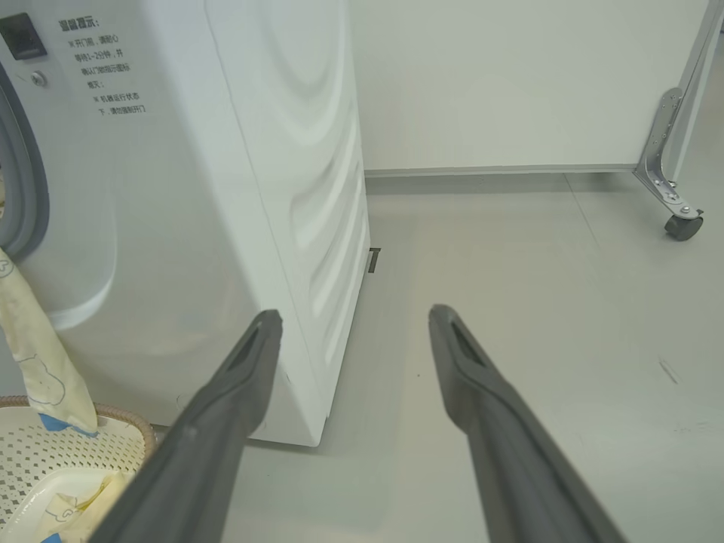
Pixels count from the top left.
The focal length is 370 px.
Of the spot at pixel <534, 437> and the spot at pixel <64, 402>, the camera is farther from the spot at pixel <64, 402>.
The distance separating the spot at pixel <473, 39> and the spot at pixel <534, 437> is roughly 78.3 cm.
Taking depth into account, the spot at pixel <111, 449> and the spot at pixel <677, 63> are 109.5 cm apart.
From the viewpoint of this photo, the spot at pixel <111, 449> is 43.6 cm away.
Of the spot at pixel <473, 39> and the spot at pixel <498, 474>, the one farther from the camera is the spot at pixel <473, 39>.
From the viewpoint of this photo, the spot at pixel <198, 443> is 6.7 cm away.
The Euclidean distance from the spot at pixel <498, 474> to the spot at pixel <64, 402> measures 44.5 cm.
